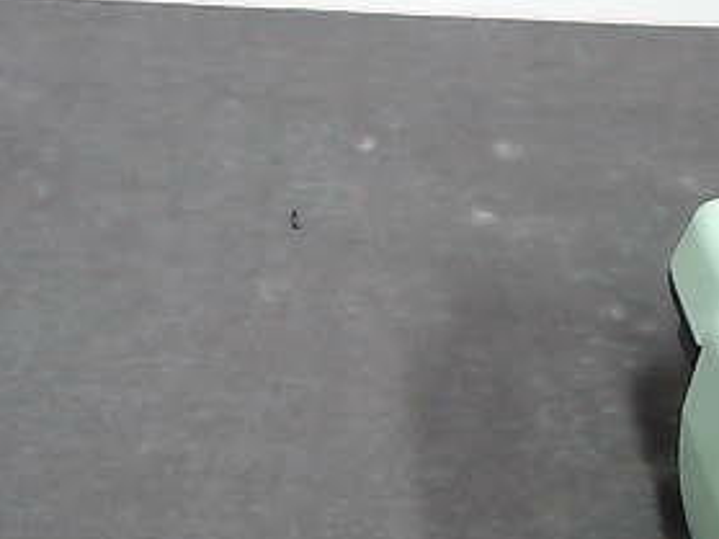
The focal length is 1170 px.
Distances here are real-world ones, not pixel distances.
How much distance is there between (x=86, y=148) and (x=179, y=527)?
250 millimetres

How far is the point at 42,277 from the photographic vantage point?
411 millimetres

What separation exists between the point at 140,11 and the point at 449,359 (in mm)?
386

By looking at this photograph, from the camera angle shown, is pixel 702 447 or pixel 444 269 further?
pixel 444 269

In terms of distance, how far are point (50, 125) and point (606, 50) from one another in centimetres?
30.7

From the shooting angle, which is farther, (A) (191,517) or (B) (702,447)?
(A) (191,517)

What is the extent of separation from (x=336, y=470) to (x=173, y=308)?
0.334 feet

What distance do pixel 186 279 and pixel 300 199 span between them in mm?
78

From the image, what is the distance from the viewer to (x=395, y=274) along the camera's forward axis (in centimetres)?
42.4

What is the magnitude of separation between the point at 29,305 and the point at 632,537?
0.698 feet

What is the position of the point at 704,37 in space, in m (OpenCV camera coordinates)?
(0.199, -0.133, 0.684)

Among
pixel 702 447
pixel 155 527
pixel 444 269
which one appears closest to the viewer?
pixel 702 447

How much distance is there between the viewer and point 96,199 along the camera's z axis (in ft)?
1.532

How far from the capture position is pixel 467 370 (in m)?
0.371

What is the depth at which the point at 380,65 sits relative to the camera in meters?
0.621

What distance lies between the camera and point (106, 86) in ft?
1.893

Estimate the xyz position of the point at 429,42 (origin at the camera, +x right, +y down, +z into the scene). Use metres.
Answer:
(0.038, -0.124, 0.654)

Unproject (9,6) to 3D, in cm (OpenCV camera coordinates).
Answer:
(-19.6, -14.6, 67.9)

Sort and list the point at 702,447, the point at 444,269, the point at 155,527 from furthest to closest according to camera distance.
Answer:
the point at 444,269 > the point at 155,527 > the point at 702,447

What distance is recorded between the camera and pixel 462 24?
0.686m

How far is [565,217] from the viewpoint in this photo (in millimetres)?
471

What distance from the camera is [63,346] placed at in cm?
37.4
